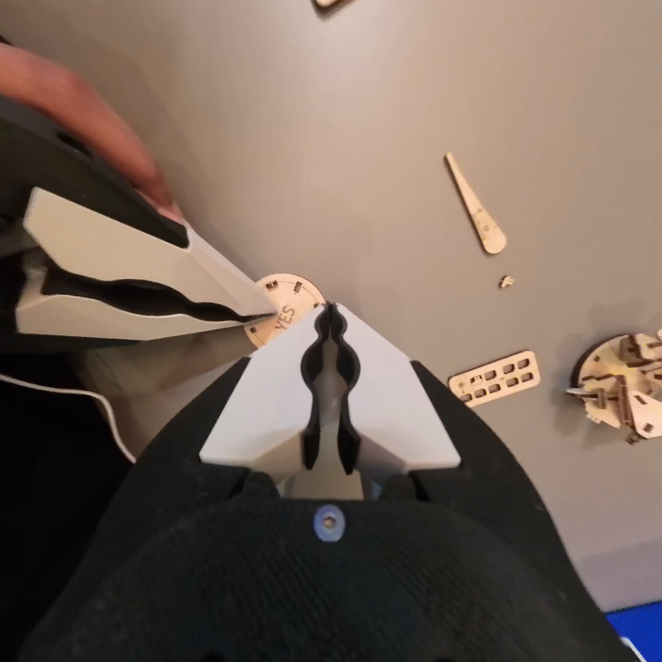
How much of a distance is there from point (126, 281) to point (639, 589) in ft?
1.347

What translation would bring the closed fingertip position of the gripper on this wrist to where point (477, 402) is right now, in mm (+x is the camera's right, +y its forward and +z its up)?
(95, 28, -61)

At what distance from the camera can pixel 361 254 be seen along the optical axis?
16.2cm

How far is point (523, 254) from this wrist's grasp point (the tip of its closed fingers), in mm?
115

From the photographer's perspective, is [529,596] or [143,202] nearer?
[529,596]

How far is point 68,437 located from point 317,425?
187mm

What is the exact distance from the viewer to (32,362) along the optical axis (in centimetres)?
16.7

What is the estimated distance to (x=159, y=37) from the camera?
13.6cm

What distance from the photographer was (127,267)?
0.101 meters

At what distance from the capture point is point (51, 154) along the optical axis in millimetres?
73

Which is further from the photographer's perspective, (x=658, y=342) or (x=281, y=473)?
(x=658, y=342)

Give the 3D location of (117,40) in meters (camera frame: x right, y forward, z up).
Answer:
(-0.105, 0.137, 0.143)

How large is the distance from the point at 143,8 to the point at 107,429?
9.45 inches

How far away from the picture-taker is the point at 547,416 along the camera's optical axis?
7.31 inches

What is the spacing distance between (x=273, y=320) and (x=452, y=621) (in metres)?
0.150

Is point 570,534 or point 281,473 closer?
point 281,473

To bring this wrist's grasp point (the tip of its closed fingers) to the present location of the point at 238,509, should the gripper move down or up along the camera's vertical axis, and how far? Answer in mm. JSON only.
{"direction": "down", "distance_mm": 48}

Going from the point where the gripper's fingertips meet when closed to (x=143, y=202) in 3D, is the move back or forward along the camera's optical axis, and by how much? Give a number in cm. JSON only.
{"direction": "back", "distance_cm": 6.1}

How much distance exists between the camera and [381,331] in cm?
17.3

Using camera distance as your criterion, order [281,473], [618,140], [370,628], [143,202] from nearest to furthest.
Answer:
[370,628]
[281,473]
[143,202]
[618,140]

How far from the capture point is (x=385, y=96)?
141 millimetres

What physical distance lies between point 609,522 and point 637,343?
15.6cm

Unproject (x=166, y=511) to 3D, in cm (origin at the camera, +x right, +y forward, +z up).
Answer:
(-3.2, 5.5, -3.6)

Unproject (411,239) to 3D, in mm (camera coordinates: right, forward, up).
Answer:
(46, 159, 52)

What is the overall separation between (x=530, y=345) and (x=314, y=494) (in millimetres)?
179

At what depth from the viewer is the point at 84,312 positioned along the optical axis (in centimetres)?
10.9

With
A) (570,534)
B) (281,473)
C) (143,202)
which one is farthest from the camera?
(570,534)
